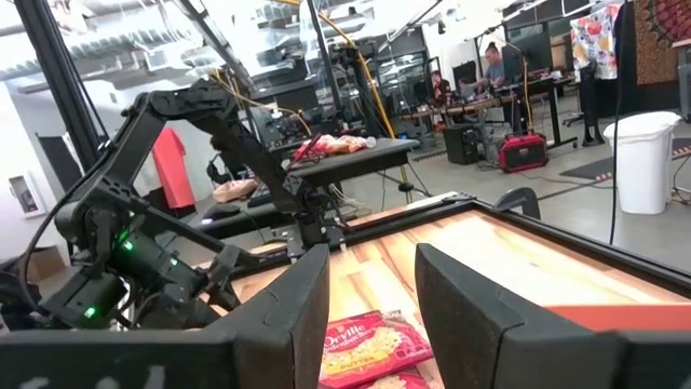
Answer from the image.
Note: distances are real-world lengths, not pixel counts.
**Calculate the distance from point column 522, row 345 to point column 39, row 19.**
about 32.9 in

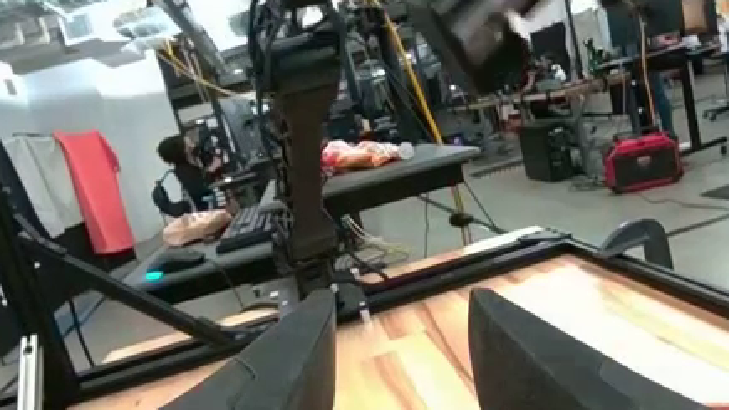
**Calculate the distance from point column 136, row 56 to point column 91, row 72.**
about 17.9 in

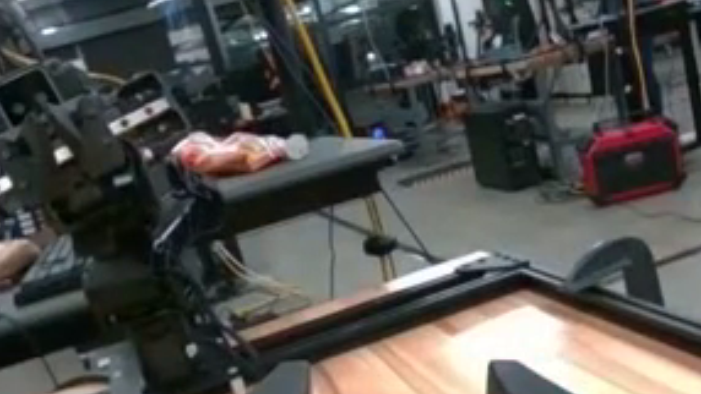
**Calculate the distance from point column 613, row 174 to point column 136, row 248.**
about 140.3 in

